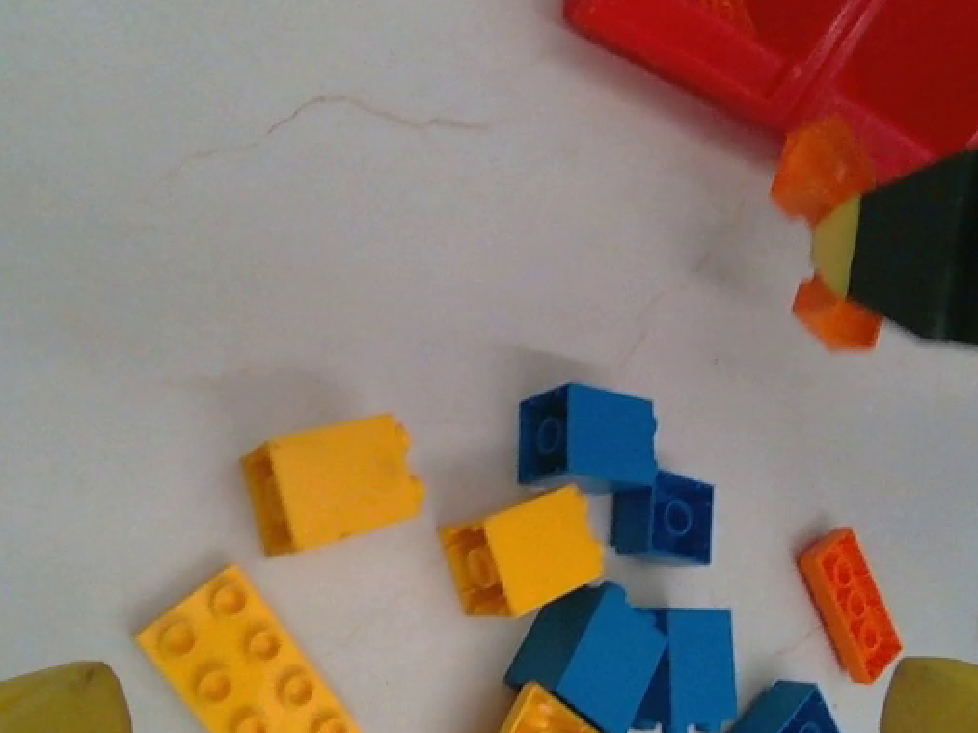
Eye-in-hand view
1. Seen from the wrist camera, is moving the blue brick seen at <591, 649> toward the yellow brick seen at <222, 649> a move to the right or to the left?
left
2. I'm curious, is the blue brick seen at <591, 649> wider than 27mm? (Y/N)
Y
